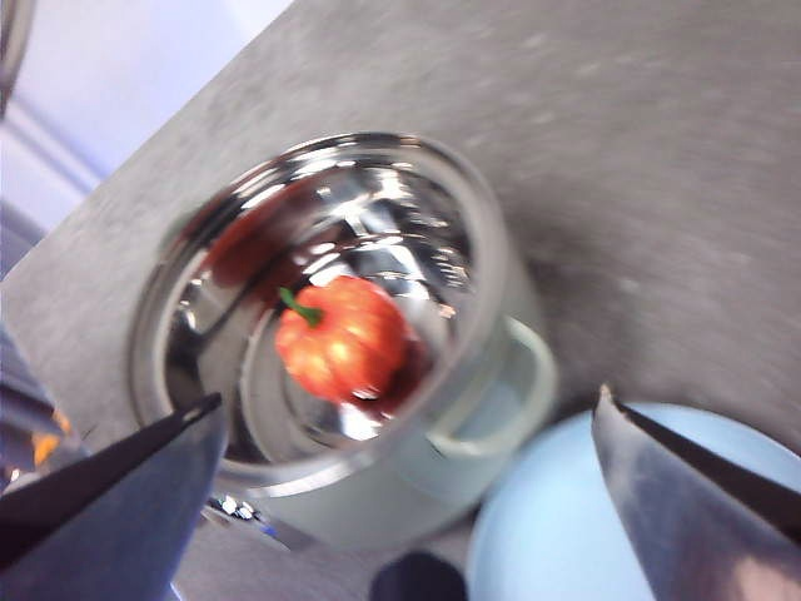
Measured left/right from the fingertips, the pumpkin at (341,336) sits 41 mm left.
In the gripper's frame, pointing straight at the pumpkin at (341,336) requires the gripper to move down.
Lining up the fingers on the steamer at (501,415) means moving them 46 mm right and 84 mm down.
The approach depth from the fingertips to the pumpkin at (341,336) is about 187 mm.
